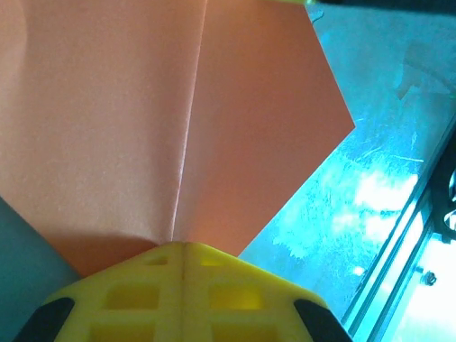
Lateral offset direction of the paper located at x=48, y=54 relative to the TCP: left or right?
Confirmed: left.
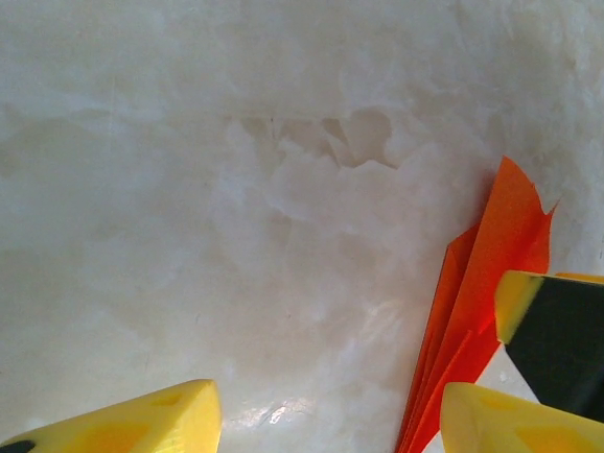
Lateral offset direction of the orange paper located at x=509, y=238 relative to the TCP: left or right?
Confirmed: right.
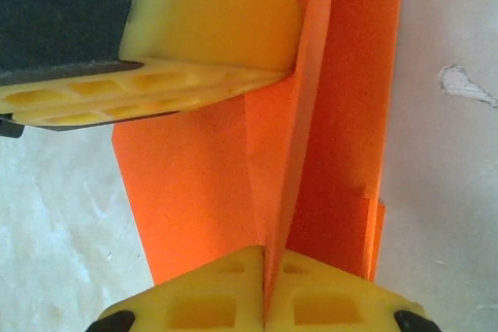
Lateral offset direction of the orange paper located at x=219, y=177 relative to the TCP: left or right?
Confirmed: left.
